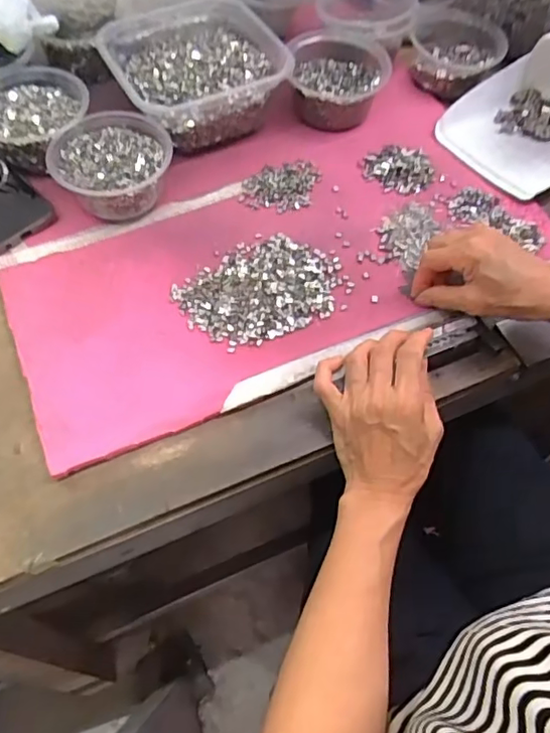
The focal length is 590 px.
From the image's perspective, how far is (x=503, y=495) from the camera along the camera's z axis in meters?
0.58

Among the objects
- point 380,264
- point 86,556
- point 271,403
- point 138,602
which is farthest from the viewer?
point 138,602

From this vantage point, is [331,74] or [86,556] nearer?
[86,556]

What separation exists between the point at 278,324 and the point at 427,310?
13.6 centimetres

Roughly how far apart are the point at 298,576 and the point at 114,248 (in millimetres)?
760

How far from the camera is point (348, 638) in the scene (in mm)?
395

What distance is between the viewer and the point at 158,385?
49.3 centimetres

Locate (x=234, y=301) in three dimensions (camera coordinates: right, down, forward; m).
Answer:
(-0.036, -0.058, 0.526)

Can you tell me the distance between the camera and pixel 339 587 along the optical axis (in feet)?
1.36

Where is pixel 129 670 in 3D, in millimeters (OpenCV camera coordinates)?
(-250, 521, 1024)

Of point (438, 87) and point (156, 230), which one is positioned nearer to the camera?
point (156, 230)

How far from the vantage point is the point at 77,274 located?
0.55 metres

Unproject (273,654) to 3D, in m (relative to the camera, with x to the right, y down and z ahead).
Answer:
(-0.003, 0.499, 1.032)

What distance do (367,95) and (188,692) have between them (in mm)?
892

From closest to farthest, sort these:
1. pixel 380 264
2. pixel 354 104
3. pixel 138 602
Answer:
pixel 380 264, pixel 354 104, pixel 138 602

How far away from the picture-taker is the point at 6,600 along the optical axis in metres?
0.45

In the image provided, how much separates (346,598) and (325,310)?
24.3cm

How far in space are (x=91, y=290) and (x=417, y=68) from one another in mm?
460

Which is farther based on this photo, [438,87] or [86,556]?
[438,87]

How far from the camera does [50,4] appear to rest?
661 millimetres

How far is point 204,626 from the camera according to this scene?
1.05 metres

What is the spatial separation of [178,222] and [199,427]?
0.22 metres

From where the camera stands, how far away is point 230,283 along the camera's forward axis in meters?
0.54
